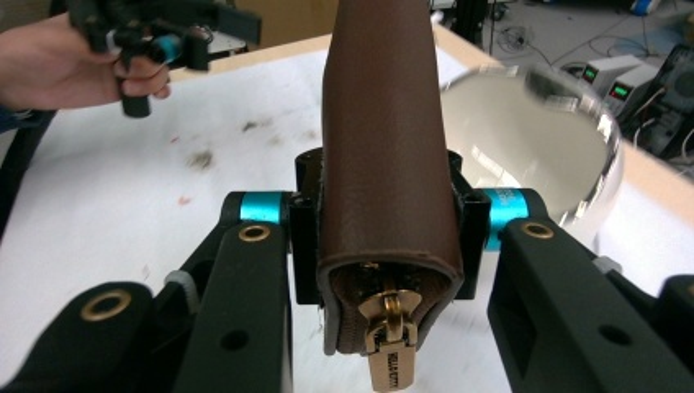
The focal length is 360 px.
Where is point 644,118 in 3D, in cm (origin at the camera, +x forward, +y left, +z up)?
(122.5, -103.2, 26.8)

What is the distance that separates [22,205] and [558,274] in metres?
0.42

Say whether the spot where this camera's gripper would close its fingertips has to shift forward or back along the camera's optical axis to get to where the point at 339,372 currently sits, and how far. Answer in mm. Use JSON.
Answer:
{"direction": "forward", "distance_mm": 96}

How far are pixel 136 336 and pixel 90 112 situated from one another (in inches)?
18.97

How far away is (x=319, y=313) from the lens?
0.23 metres

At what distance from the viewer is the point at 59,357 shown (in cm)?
4.6

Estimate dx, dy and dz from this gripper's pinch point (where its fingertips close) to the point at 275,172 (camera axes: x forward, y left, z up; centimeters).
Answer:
(22.0, 7.5, 2.8)

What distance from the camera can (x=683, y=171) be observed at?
1.19m

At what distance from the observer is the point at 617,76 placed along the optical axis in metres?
1.45

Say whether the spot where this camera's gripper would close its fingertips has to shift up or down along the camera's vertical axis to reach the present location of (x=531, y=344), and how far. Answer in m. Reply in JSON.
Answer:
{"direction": "down", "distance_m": 0.022}

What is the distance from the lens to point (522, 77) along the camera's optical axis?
0.23 meters

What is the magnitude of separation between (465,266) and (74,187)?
378 mm

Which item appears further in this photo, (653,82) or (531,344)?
(653,82)

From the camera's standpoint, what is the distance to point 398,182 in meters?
0.08

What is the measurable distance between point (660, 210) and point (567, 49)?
2.15 m

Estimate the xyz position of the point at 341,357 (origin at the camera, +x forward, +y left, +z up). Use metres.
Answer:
(0.214, 0.003, -0.097)

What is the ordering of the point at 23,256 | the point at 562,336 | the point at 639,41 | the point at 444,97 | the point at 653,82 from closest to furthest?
1. the point at 562,336
2. the point at 444,97
3. the point at 23,256
4. the point at 653,82
5. the point at 639,41

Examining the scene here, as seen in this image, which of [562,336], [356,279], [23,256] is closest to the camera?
[562,336]

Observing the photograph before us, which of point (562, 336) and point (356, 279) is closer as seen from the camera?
point (562, 336)

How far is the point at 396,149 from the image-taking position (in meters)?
0.09

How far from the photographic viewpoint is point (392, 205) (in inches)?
3.12

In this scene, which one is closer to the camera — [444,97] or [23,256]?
[444,97]

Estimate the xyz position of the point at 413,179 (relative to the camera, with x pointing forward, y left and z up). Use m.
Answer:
(0.082, -0.015, 0.004)

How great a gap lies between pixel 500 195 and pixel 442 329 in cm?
15.8

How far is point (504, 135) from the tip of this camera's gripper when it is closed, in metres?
0.17

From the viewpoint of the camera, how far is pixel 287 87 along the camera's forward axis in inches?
17.41

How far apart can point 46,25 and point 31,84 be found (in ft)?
0.17
